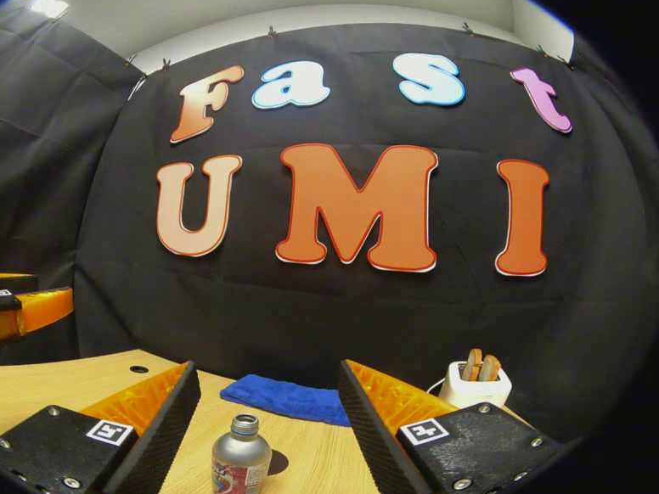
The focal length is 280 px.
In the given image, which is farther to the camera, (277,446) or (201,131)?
(201,131)

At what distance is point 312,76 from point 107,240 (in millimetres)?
829

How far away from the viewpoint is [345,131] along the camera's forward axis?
592mm

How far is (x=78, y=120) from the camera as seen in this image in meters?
0.54

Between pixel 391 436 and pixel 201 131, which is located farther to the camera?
pixel 201 131

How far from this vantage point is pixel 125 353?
54.5 centimetres

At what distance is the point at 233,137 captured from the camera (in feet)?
2.09

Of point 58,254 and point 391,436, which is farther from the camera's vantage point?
point 58,254

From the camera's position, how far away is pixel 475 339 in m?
0.49

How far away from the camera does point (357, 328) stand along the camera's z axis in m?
0.54

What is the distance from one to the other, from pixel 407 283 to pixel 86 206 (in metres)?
0.96

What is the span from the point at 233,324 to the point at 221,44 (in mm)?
1287

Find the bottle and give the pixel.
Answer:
[240,471]

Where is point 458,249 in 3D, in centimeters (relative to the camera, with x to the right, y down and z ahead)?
(26.6, 0.4, 51.2)

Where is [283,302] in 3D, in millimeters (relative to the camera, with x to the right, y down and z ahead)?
(-95, 134, 556)

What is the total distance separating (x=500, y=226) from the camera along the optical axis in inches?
19.63

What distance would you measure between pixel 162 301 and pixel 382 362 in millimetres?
564

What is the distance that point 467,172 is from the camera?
0.53 m
